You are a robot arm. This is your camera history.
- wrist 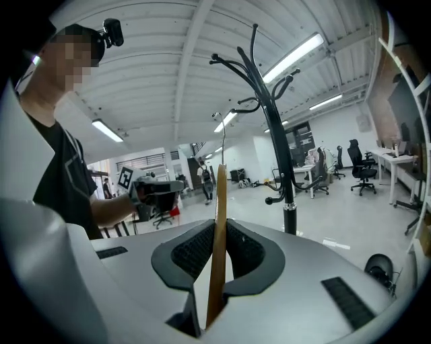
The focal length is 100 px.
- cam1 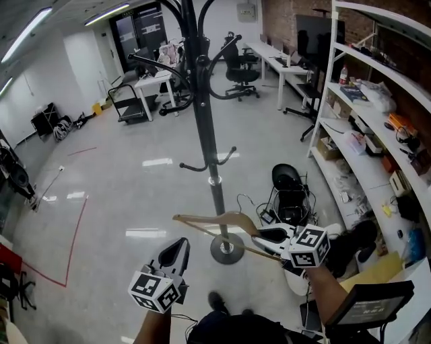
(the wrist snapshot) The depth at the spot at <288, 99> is 249 cm.
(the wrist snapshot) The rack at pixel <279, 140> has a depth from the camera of 31 cm.
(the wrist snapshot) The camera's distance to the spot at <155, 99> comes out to 166 cm.
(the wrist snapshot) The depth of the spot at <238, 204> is 294 cm.
